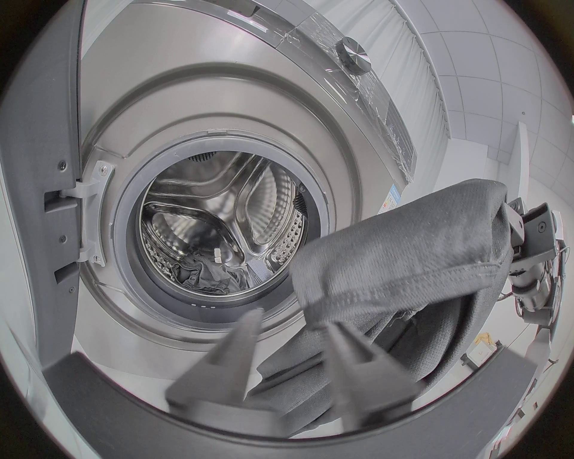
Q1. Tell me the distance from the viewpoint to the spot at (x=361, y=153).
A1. I'd estimate 20.8 centimeters.

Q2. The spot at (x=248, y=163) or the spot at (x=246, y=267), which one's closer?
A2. The spot at (x=248, y=163) is closer to the camera.

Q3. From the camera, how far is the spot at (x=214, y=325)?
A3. Somewhere near 24.2 centimeters.

